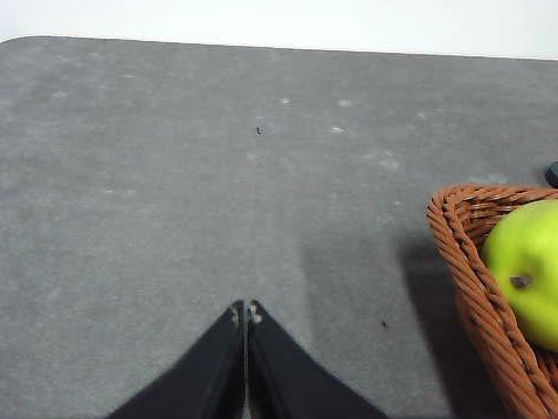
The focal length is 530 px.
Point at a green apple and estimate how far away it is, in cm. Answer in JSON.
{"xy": [555, 272], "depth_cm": 23.1}
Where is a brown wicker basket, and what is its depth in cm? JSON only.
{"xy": [472, 269], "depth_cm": 24.1}
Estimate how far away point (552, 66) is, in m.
0.719
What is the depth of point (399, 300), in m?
0.317
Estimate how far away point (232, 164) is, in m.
0.450
